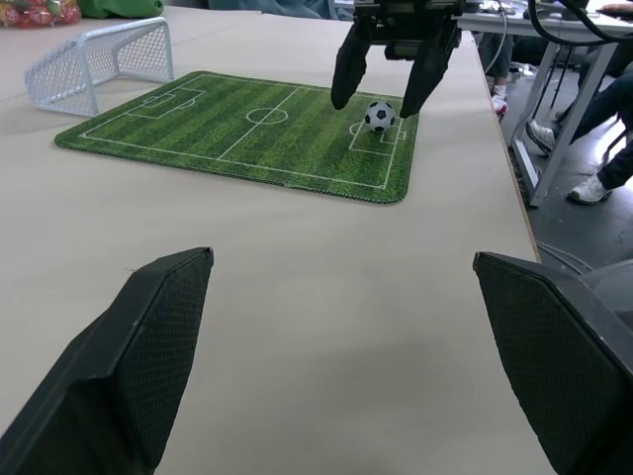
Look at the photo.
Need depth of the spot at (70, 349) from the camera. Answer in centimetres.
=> About 5.9 cm
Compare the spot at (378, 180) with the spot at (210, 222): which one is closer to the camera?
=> The spot at (210, 222)
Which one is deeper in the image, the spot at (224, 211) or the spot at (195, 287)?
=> The spot at (224, 211)
